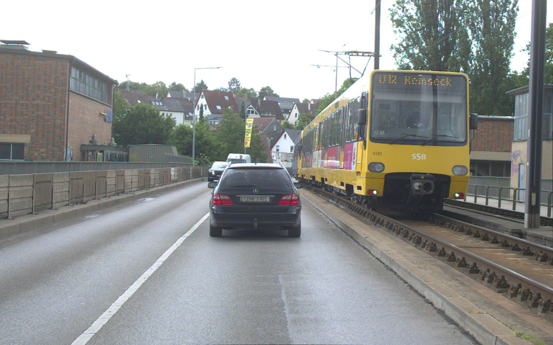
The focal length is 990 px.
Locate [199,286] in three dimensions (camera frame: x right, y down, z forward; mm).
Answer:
(-930, 1453, 12242)

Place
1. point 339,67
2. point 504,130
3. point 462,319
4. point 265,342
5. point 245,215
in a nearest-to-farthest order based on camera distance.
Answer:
1. point 265,342
2. point 462,319
3. point 245,215
4. point 339,67
5. point 504,130

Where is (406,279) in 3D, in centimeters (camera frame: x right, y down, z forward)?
(172, 143, 1286)

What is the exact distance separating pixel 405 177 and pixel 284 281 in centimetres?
1131

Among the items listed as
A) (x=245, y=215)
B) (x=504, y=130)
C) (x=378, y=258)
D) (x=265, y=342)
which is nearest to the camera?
(x=265, y=342)

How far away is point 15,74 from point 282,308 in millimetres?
65429

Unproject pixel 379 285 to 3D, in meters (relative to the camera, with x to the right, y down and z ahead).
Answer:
(1.30, 1.44, 12.30)

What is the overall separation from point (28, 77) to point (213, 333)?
66271 mm

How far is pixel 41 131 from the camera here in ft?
238

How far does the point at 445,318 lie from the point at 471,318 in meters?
0.85

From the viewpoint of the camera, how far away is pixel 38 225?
20.0 meters

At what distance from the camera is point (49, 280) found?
1253 cm

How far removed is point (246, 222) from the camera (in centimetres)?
1793

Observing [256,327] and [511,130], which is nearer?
[256,327]

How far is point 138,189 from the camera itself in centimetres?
3860

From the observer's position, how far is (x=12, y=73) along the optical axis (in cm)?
7247

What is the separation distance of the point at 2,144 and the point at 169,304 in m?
65.1

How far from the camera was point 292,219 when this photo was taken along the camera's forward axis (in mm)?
17936

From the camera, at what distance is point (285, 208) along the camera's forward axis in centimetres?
1799

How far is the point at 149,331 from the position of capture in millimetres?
9025

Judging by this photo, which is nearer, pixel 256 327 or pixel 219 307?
pixel 256 327

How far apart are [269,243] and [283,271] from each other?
4751 mm

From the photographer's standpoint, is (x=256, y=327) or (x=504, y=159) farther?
(x=504, y=159)
